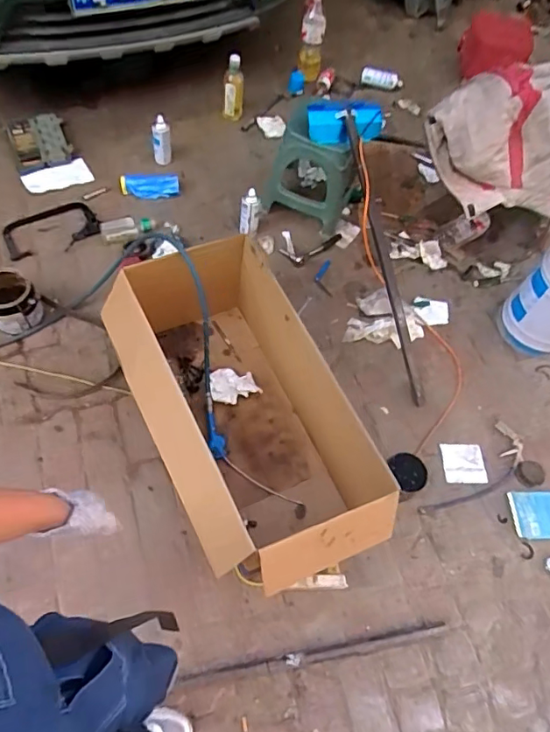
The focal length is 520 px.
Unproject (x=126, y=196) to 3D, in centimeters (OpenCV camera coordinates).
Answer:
(-57.7, -64.8, 206.9)

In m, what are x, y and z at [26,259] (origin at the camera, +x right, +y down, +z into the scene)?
(-0.879, -0.372, 1.853)

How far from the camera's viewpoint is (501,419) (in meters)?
1.707

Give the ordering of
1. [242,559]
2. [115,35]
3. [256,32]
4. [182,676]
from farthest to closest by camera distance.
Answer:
1. [256,32]
2. [115,35]
3. [182,676]
4. [242,559]

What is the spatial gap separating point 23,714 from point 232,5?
253.3 centimetres

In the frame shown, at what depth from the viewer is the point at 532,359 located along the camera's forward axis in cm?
185.1

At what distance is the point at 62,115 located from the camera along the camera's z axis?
7.244ft

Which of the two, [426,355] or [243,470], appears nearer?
[243,470]

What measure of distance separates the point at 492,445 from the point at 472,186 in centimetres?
81.0

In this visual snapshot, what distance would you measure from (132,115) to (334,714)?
2.277 meters

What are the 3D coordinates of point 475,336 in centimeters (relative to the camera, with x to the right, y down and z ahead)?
(69.5, -9.6, 188.7)

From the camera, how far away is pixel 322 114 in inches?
68.81

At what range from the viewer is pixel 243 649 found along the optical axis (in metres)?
1.271

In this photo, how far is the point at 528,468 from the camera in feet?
5.273

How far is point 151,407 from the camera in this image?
4.774ft

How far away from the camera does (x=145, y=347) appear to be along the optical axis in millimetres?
1470

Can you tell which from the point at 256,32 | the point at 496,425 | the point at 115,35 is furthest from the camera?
the point at 256,32

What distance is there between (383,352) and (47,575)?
123.6 centimetres

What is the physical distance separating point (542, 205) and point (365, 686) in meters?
1.548

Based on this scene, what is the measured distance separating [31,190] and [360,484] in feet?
5.521

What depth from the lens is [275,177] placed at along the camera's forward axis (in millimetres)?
1987

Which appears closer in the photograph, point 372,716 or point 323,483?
point 372,716
